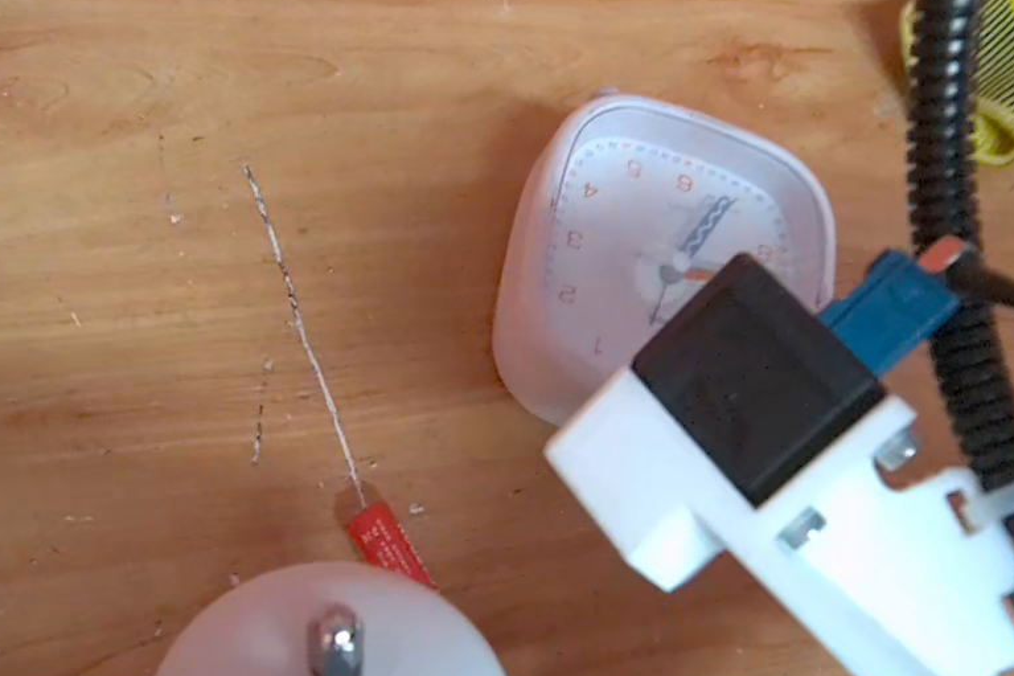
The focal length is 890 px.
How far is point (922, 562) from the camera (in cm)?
12.6
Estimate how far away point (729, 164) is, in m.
0.265
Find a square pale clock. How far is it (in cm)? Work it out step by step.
Pixel: (663, 259)
Endpoints: (496, 297), (800, 160)
Apparent span = √((800 - 496)² + (297 - 160)²) = 333 px
True span ≈ 10.0 cm
Depth = focal length × true span / apparent span = 890 × 10.0 / 333 = 26.7 cm
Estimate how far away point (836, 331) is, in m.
0.130
